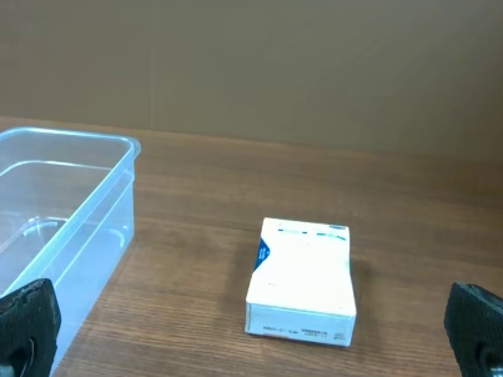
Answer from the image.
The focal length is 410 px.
the container/the white box farther from lens - the container
the white box width, estimated - 0.078 m
